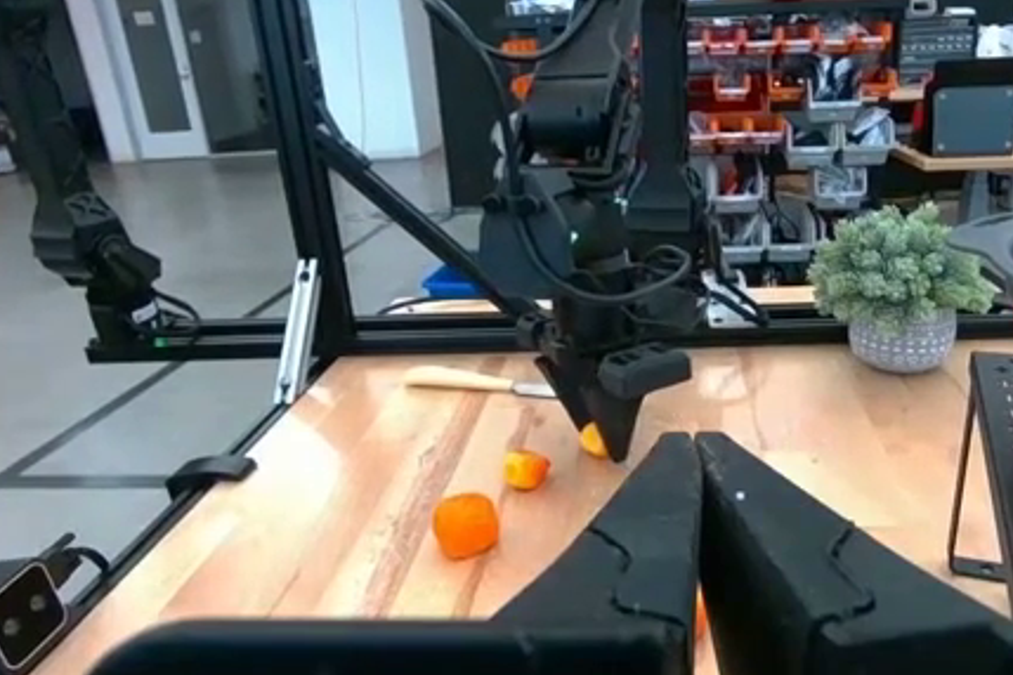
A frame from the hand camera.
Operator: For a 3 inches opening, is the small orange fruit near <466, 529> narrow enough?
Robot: Yes.
